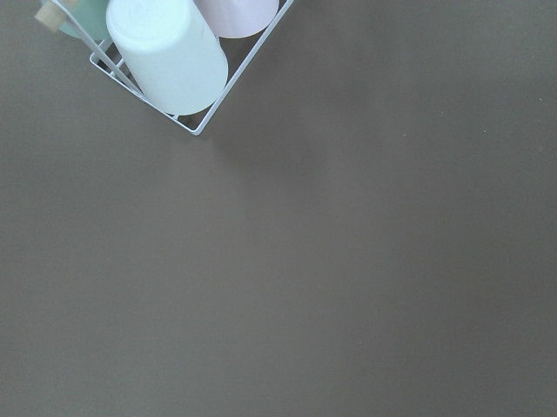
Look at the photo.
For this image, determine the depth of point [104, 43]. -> About 15.9 in from the camera.
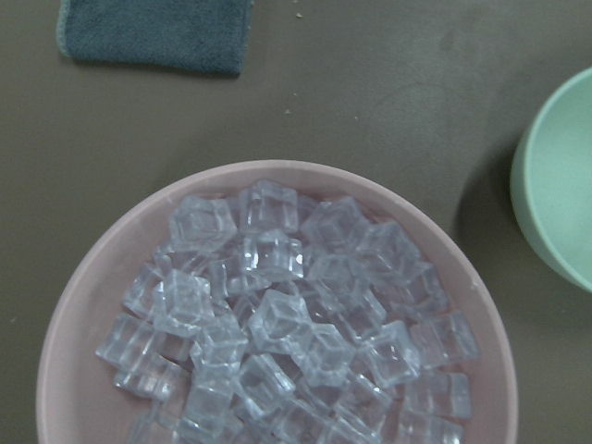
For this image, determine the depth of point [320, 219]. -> About 8.1 in from the camera.
